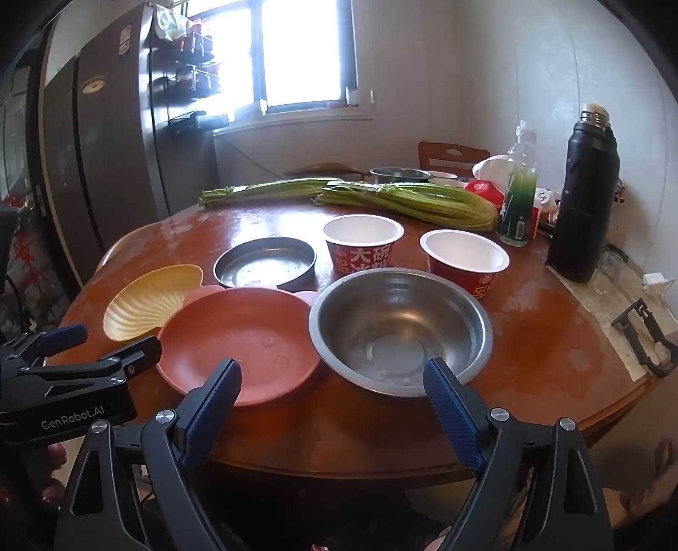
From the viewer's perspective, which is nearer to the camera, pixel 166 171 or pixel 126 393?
pixel 126 393

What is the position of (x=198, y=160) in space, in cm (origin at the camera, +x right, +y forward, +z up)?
(-71.1, 111.1, 67.6)

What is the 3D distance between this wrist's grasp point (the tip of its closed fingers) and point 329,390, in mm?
77

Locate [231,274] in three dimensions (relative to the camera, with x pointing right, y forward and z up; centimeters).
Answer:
(-14.2, 34.1, 2.2)

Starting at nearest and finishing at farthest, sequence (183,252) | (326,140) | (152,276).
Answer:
(152,276)
(183,252)
(326,140)

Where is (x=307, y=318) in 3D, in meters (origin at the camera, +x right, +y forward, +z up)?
(-0.024, 0.231, -0.025)

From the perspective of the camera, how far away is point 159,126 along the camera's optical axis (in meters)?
0.747

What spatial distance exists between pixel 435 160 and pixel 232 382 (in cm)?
140.2

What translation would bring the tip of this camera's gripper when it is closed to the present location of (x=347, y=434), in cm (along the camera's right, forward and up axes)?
(0.8, 3.3, -6.4)

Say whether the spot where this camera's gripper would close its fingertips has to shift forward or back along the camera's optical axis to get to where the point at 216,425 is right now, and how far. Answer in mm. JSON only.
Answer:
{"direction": "back", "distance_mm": 49}

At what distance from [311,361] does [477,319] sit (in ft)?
0.460

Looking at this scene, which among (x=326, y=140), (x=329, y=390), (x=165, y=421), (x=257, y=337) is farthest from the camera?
(x=326, y=140)

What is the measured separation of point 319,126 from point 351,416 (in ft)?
4.876

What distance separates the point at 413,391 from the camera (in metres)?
0.143

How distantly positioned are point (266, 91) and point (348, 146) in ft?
2.076

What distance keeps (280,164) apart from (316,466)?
1.531 metres

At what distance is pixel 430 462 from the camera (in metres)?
0.138

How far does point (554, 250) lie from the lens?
32.4 centimetres

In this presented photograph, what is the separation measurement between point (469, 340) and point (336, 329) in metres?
0.113

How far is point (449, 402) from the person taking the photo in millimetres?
84

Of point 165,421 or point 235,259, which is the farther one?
point 235,259

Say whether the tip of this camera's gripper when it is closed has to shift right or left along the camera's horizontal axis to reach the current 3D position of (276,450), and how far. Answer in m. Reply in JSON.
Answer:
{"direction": "left", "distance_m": 0.041}

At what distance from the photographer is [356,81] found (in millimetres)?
1146

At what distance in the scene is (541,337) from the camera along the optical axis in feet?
0.711

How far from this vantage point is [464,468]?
12.9 cm

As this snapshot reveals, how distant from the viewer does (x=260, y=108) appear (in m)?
1.185

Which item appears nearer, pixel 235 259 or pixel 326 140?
pixel 235 259
